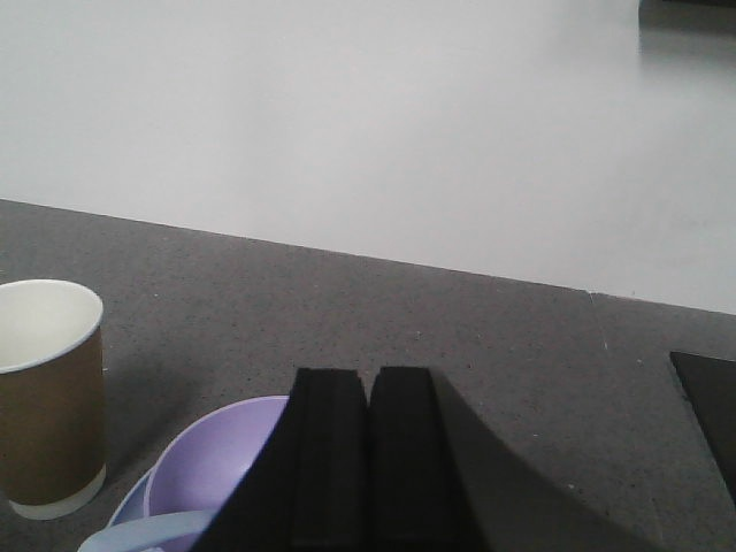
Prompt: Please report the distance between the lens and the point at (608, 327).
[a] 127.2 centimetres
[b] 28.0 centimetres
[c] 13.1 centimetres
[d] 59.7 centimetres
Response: d

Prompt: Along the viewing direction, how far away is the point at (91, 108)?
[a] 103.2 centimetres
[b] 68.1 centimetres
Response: b

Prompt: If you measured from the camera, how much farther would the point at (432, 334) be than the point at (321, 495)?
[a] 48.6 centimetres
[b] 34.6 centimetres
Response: a

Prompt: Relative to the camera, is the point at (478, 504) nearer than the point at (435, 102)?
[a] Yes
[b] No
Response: a

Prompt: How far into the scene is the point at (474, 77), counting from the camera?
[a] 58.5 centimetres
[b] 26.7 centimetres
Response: a

